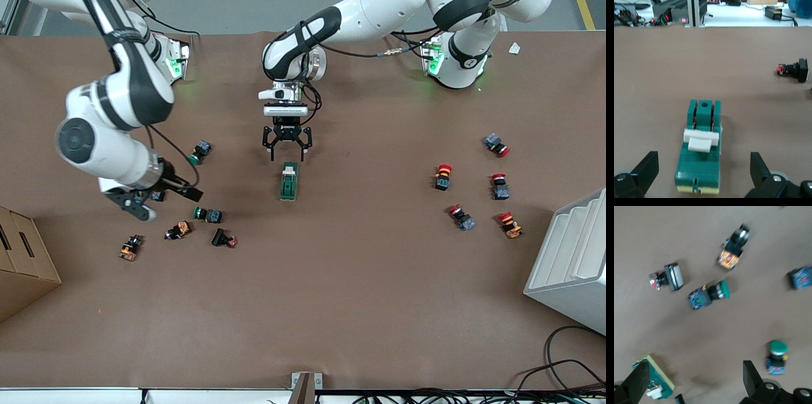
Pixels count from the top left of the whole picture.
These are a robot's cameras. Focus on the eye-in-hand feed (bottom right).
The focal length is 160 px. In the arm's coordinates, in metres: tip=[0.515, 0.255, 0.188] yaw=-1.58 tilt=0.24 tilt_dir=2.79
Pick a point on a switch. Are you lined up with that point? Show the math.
Switch: at (654, 377)
Where the gripper would land: (707, 307)
Gap right in the picture ≈ -0.130 m
Gap up in the picture ≈ -0.182 m
Picture right, in the arm's axes = (cos(yaw), sin(yaw)) = (cos(-1.58), sin(-1.58)) = (-0.009, -1.000)
Picture up, in the arm's axes = (-sin(yaw), cos(yaw)) = (1.000, -0.009)
Move = gap right × picture right + gap up × picture up = -0.130 × (-0.009, -1.000) + (-0.182) × (1.000, -0.009) = (-0.181, 0.132) m
New position = tip + move = (0.515, 0.255) + (-0.181, 0.132) = (0.334, 0.387) m
Length of the move = √((-0.181)² + 0.132²) = 0.224 m
Lined up (within 0.02 m)? 0.224 ≥ 0.02, so no
